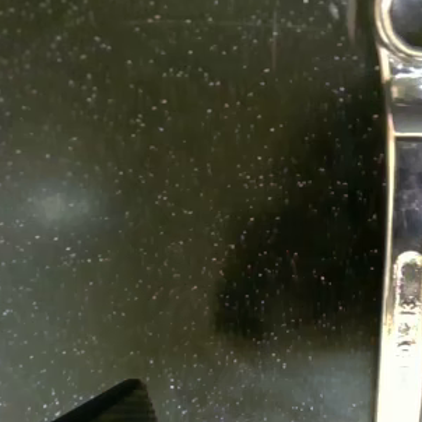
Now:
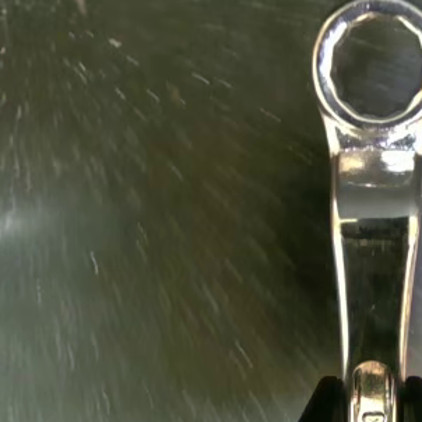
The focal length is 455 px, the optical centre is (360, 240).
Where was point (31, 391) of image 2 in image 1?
[226, 405]
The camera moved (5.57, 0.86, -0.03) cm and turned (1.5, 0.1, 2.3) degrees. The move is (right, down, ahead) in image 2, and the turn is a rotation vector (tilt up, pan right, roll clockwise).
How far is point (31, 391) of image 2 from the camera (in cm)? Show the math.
Match in image 1: (226, 405)
Lens distortion: too large to triangulate
Depth ≈ 12.4 cm
